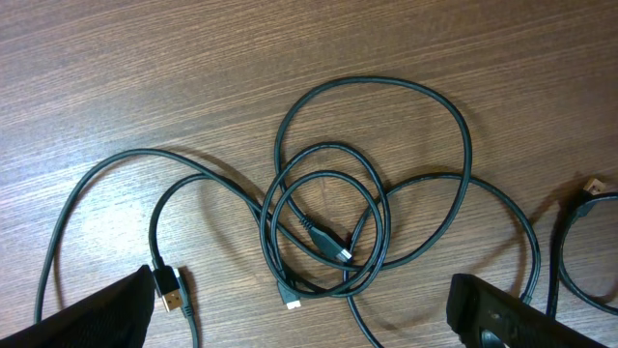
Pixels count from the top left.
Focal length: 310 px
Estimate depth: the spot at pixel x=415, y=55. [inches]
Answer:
10.7in
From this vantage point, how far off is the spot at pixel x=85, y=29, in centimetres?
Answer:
29.1cm
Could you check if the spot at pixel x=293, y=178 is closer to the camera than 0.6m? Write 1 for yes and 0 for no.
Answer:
1
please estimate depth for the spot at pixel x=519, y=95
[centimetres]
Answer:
26.5cm
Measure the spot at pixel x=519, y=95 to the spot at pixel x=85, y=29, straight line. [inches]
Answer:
15.6in
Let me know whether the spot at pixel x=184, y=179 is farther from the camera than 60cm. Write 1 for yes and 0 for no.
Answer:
0
